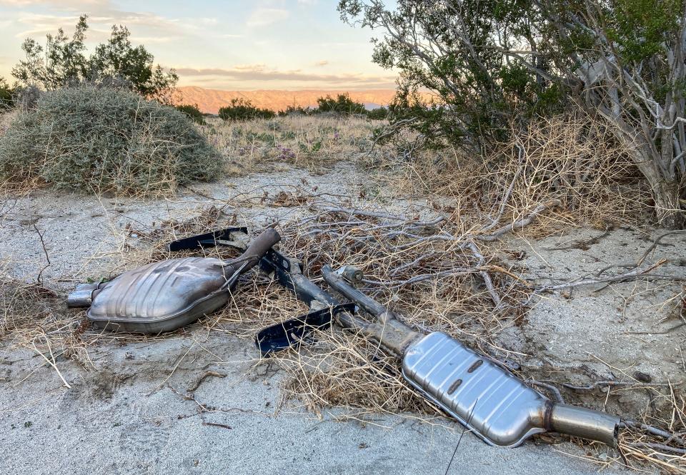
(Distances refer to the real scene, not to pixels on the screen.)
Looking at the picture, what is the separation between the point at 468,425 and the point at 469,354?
33 cm

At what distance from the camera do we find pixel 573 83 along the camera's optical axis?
4.34 meters

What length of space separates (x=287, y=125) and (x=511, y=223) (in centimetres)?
799

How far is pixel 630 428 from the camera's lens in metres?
2.06

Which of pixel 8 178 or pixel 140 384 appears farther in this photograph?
pixel 8 178

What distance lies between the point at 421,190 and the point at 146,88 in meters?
7.18

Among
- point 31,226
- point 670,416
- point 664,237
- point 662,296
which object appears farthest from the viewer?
point 31,226

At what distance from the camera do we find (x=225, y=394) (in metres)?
2.31

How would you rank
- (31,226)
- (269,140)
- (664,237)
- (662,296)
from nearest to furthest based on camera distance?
(662,296)
(664,237)
(31,226)
(269,140)

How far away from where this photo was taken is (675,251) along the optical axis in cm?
348

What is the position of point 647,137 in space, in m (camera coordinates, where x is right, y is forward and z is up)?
(2.18, 3.65, 0.72)

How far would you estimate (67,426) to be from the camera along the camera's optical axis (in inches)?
82.7

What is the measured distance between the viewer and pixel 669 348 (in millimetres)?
2543

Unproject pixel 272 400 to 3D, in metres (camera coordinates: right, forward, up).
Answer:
(-0.31, 2.25, -0.72)

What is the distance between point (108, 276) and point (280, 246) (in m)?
1.20

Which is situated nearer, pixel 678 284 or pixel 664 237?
pixel 678 284

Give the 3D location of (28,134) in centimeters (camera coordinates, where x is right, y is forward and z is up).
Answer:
(-357, 577, 117)

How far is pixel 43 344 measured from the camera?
2.72 m

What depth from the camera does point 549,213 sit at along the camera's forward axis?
418 cm

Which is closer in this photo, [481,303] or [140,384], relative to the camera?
[140,384]

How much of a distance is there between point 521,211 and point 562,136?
816mm

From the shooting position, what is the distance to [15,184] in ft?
18.6

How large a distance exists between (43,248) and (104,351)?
207 cm
